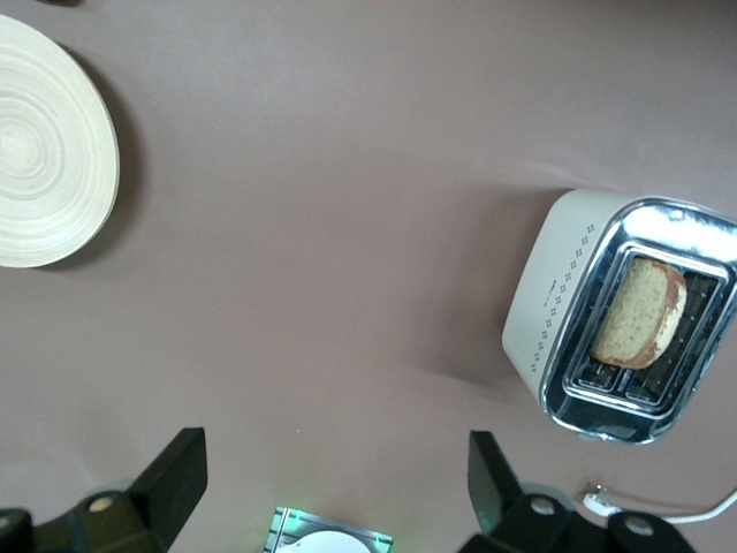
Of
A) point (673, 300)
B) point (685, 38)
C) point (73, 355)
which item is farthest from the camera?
point (73, 355)

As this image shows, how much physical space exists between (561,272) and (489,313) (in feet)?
0.521

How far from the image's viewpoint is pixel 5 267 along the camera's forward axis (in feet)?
2.055

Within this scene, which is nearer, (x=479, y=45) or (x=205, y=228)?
(x=479, y=45)

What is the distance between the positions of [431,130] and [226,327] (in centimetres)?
38.8

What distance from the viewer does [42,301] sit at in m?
0.635

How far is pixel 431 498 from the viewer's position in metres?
0.694

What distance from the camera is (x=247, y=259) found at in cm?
60.9

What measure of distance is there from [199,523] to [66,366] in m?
0.326

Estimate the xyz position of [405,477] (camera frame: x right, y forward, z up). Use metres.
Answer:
(0.053, 0.686, -0.308)

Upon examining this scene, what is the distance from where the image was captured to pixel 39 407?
67.6 centimetres

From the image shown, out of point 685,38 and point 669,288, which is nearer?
point 669,288

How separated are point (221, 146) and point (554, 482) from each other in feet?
2.248

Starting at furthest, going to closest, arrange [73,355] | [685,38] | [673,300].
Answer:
1. [73,355]
2. [685,38]
3. [673,300]

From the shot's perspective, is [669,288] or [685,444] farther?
[685,444]

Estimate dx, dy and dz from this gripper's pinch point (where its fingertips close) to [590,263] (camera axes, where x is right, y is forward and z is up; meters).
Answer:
(0.219, 0.258, 0.074)

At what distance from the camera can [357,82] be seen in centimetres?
54.7

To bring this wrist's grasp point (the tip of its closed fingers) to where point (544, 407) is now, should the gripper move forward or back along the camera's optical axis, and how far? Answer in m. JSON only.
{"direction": "forward", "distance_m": 0.294}

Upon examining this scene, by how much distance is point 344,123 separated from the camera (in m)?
0.560

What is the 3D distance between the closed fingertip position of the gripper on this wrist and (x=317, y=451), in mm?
559

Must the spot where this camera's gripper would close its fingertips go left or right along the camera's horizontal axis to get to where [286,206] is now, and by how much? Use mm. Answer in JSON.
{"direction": "left", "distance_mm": 102}

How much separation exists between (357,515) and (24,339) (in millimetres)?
570

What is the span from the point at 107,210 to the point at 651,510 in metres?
0.901

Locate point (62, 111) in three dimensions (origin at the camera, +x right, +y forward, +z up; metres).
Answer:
(-0.382, 0.546, 0.207)

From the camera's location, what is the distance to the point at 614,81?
53.9 centimetres

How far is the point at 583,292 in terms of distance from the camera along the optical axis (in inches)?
16.77

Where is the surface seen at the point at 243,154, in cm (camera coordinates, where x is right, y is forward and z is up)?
(-16.5, 57.4, 15.9)
